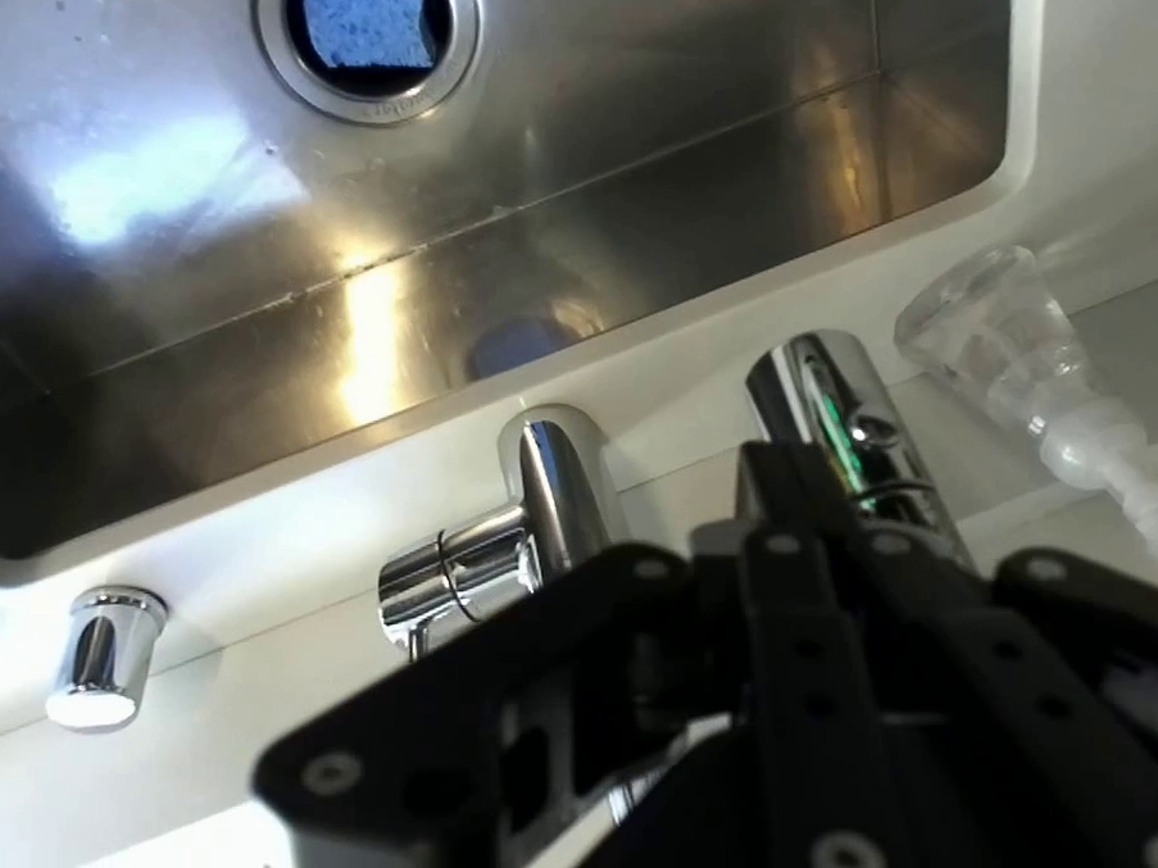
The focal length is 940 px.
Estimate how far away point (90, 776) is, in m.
0.511
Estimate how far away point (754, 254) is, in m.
0.553
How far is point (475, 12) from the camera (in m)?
0.517
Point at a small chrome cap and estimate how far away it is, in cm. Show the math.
Pixel: (109, 657)
Opposite edges: (87, 732), (126, 586)
Size in pixels = sqrt((126 - 87)^2 + (732 - 586)^2) = 151 px
Actual size: about 7.2 cm
Distance = focal length * actual size / size in pixels = 940 * 7.2 / 151 = 44.8 cm
